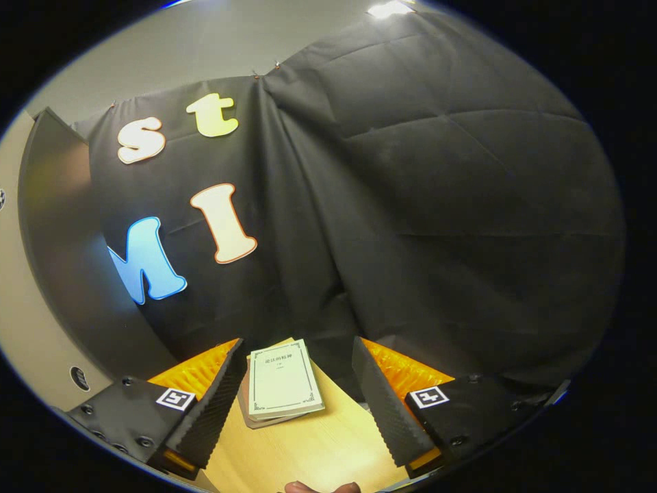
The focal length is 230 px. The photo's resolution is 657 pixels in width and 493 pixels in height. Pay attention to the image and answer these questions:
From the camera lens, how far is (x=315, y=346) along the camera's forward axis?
0.853 meters

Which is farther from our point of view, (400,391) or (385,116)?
(385,116)

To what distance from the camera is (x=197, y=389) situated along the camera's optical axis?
0.066 meters

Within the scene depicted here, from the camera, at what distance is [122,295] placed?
334 mm

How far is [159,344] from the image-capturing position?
415 mm

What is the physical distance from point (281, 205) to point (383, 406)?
29.25 inches

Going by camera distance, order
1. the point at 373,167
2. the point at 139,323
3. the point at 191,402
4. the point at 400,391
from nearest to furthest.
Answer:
the point at 191,402, the point at 400,391, the point at 139,323, the point at 373,167

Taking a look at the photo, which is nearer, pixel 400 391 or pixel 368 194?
pixel 400 391

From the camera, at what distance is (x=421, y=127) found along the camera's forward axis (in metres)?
0.449

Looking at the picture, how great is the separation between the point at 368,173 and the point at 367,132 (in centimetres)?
14.3

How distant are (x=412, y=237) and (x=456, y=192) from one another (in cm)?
20.7

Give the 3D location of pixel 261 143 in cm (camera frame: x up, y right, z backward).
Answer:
(45.3, -24.4, -72.4)

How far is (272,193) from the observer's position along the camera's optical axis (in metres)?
0.741

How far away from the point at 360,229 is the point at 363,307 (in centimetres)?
32.1

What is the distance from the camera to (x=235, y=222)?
0.691 metres

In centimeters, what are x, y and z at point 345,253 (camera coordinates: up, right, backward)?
(-2.8, 5.8, -74.6)

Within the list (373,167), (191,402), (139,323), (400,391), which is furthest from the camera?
(373,167)

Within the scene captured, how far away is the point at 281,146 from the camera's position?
28.55 inches

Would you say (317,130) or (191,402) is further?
(317,130)

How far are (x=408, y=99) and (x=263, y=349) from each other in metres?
0.876

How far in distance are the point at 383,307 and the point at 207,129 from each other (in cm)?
100.0

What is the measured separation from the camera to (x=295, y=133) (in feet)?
2.321

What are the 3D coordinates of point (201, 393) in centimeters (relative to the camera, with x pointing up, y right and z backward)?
(-7.6, -5.4, -6.4)
